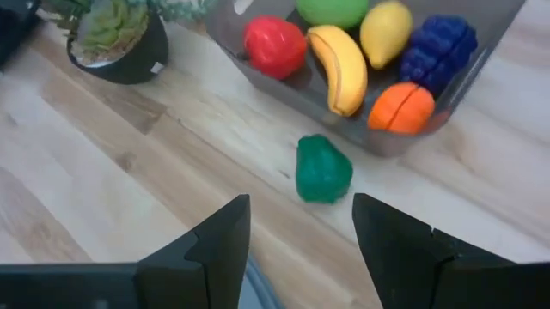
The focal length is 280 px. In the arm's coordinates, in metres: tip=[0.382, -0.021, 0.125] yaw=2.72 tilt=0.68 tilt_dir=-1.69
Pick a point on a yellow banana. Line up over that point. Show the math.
Yellow banana: pixel (337, 51)
Going straight down, the gripper lands at: (326, 222)
Error right in the picture ≈ 0.019 m
Error up in the picture ≈ 0.141 m
Picture right, in the arm's axes = (cos(yaw), sin(yaw)) = (cos(2.72), sin(2.72)) = (-0.912, 0.409)
Picture up, in the arm's axes = (-sin(yaw), cos(yaw)) = (-0.409, -0.912)
Move = error right * picture right + error up * picture up = 0.019 * (-0.912, 0.409) + 0.141 * (-0.409, -0.912) = (-0.075, -0.121) m
Goal = tip + move = (0.382, -0.021) + (-0.075, -0.121) = (0.307, -0.142) m
Distance to move = sqrt((-0.075)^2 + (-0.121)^2) = 0.142 m
Lined up already (within 0.02 m)? 0.142 >= 0.02, so no
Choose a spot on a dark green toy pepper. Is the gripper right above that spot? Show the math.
Dark green toy pepper: pixel (323, 166)
Going straight down, the gripper lands at: (326, 222)
Error right in the picture ≈ 0.003 m
Error up in the picture ≈ 0.038 m
Picture right, in the arm's axes = (cos(yaw), sin(yaw)) = (cos(2.72), sin(2.72)) = (-0.912, 0.409)
Picture up, in the arm's axes = (-sin(yaw), cos(yaw)) = (-0.409, -0.912)
Move = error right * picture right + error up * picture up = 0.003 * (-0.912, 0.409) + 0.038 * (-0.409, -0.912) = (-0.018, -0.033) m
Goal = tip + move = (0.382, -0.021) + (-0.018, -0.033) = (0.364, -0.054) m
Distance to move = sqrt((-0.018)^2 + (-0.033)^2) = 0.038 m
Lined up (within 0.02 m)? 0.038 >= 0.02, so no
